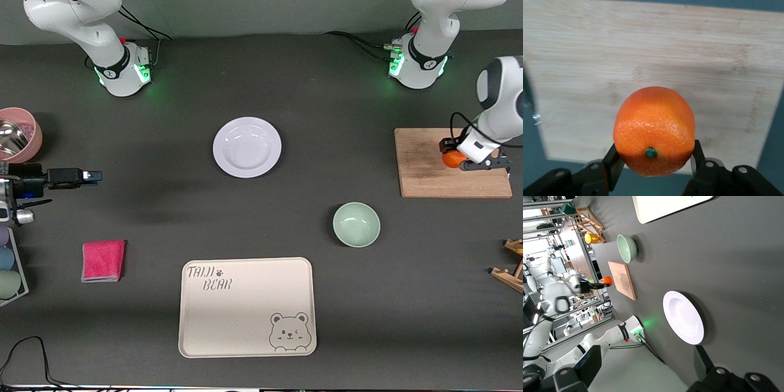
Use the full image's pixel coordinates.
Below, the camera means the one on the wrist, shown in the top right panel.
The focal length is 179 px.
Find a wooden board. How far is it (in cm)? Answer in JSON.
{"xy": [658, 54], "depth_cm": 21.3}
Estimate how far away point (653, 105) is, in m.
0.13
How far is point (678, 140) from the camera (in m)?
0.12
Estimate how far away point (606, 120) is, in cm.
25.3
